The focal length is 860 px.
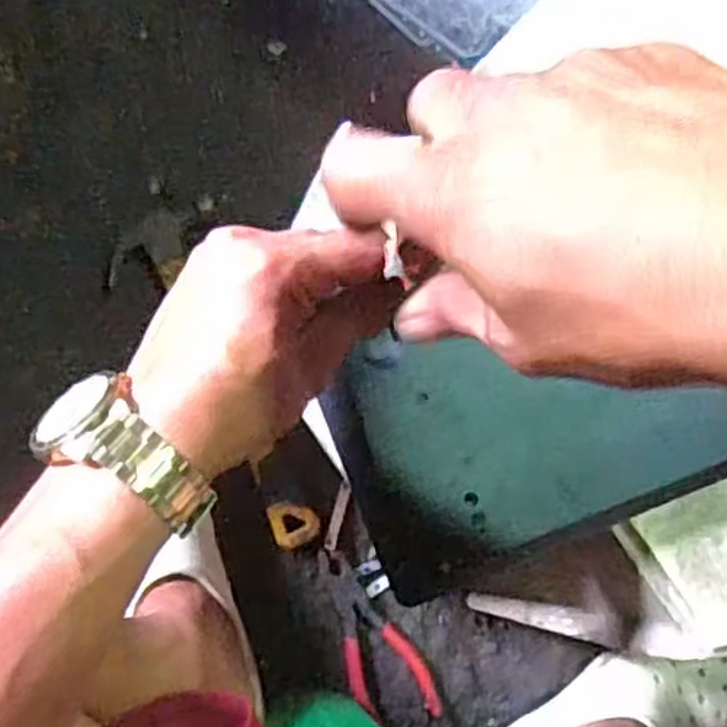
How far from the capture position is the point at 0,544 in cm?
29.5

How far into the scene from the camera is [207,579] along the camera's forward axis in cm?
59.1

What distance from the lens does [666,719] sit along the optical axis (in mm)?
642

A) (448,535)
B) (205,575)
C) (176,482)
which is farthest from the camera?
(205,575)

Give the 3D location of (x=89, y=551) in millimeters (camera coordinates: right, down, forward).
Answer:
(-94, 65, 293)

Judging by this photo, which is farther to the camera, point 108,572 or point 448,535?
point 448,535

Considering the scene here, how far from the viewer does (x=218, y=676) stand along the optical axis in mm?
536

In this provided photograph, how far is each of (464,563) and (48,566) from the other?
21.1 centimetres

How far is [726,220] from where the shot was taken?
0.571ft

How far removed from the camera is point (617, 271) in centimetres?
18.7

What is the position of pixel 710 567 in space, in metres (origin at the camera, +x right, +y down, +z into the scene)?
(0.185, 0.109, 0.466)

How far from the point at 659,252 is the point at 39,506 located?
0.230 metres

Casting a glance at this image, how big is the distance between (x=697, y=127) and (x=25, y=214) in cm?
58.5

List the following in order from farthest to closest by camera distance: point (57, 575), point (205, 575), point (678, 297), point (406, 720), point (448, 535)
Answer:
point (406, 720)
point (205, 575)
point (448, 535)
point (57, 575)
point (678, 297)

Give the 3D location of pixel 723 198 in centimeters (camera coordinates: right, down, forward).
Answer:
(7.2, -3.3, 17.6)

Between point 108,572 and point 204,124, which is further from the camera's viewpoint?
point 204,124

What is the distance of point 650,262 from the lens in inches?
7.18

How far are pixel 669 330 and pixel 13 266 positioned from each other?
1.932 feet

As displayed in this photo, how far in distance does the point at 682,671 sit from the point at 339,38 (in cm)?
57.8

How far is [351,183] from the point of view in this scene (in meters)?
0.241

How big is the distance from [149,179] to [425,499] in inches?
15.49

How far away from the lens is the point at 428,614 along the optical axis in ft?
2.231

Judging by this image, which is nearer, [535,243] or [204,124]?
[535,243]
